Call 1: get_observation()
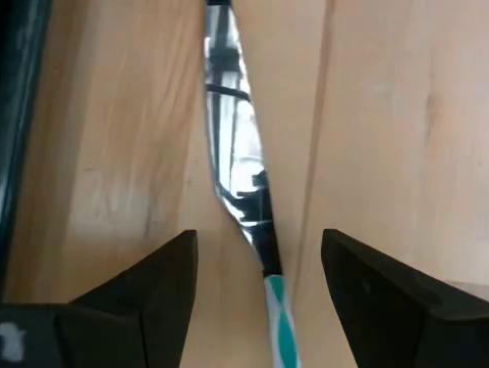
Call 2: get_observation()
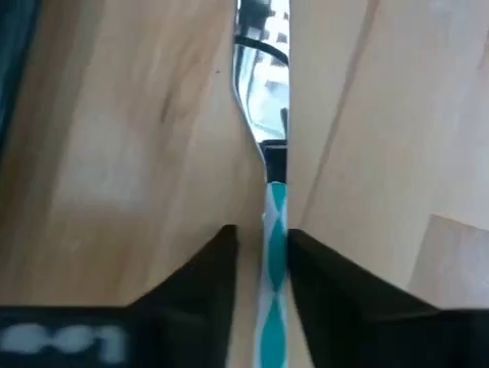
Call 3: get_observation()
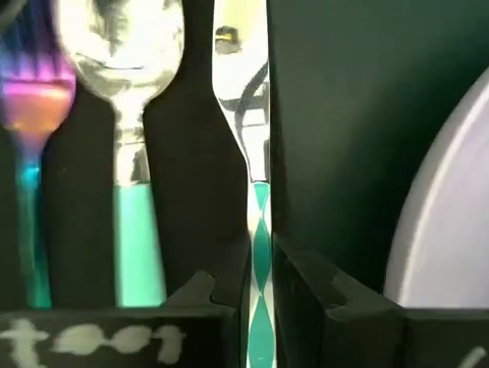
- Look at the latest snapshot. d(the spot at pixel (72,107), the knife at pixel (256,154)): 2.7 inches
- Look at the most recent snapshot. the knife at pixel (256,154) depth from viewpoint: 4.9 inches
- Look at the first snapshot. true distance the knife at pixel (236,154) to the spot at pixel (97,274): 2.5 inches
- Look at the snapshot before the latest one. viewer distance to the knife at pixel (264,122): 3.8 inches
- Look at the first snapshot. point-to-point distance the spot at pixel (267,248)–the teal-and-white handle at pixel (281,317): 1.0 inches
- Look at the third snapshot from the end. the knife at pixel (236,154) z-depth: 4.7 inches
